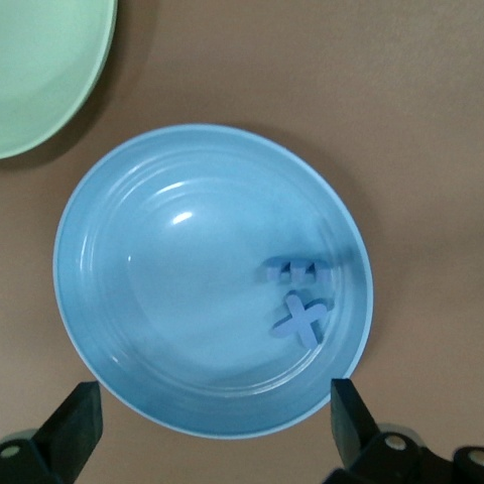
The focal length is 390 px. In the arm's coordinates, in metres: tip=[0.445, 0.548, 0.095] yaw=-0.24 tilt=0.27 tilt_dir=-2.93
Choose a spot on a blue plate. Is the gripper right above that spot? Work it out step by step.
Blue plate: pixel (174, 227)
Going straight down, the gripper lands at: (259, 303)
Offset right in the picture: about -0.055 m
Offset up in the picture: about 0.048 m
Picture right, in the arm's axes = (cos(yaw), sin(yaw)) = (cos(-0.24), sin(-0.24)) = (0.971, -0.238)
Picture up, in the arm's axes = (-sin(yaw), cos(yaw)) = (0.238, 0.971)
Move = offset right * picture right + offset up * picture up = -0.055 * (0.971, -0.238) + 0.048 * (0.238, 0.971) = (-0.042, 0.060) m
New position = tip + move = (0.445, 0.548) + (-0.042, 0.060) = (0.403, 0.608) m
Length of the move = sqrt((-0.042)^2 + 0.060^2) = 0.073 m
Lined up (within 0.02 m)? 0.073 >= 0.02, so no
